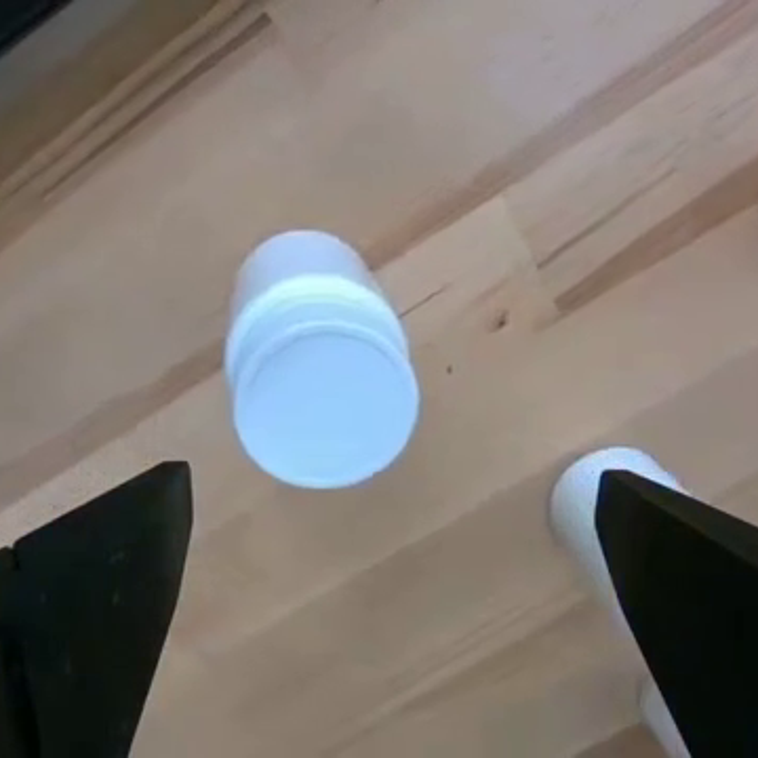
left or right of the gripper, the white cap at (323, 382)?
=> left
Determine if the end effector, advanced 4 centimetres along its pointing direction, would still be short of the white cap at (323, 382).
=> no
